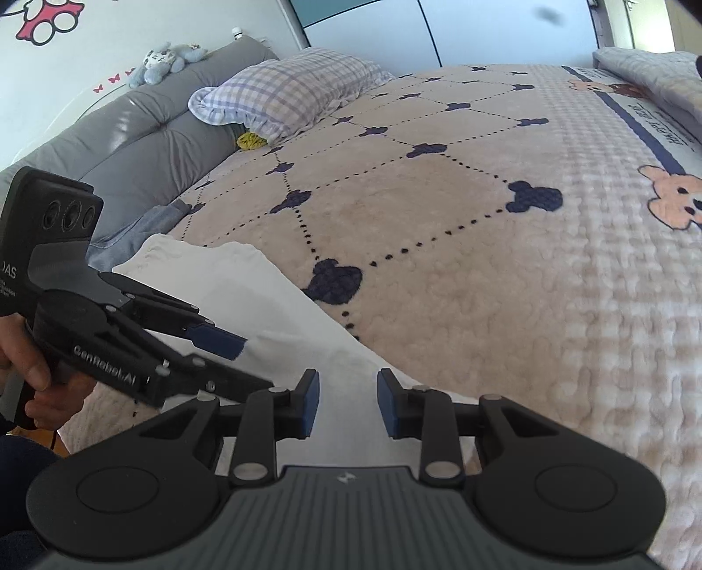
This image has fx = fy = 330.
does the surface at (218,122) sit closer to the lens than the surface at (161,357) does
No.
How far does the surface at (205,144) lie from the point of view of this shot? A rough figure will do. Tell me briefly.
90 centimetres, roughly.
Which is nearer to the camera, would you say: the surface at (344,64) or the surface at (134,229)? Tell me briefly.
Going with the surface at (134,229).
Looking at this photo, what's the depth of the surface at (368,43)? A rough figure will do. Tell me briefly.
About 145 centimetres.
